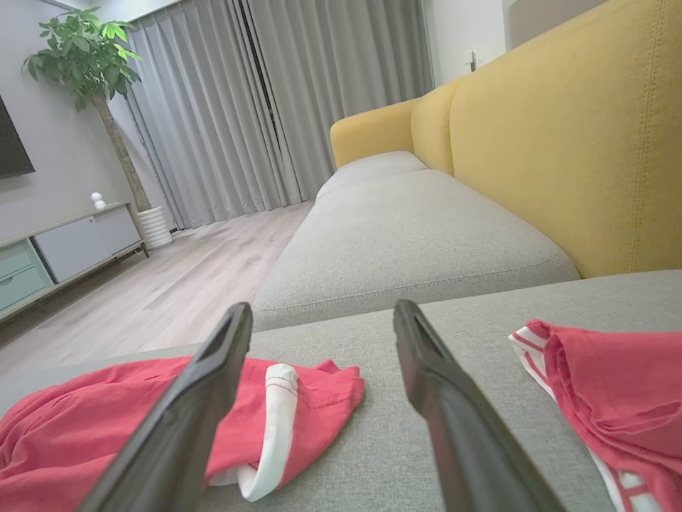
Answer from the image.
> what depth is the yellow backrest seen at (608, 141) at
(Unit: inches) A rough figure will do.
19 inches
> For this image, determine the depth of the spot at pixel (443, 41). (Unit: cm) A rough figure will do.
262 centimeters
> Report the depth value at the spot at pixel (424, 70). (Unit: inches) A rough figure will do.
131 inches
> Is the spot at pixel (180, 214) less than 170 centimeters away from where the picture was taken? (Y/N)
N
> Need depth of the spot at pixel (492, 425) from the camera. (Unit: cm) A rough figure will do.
7 centimeters
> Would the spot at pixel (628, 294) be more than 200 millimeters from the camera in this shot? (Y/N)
Y
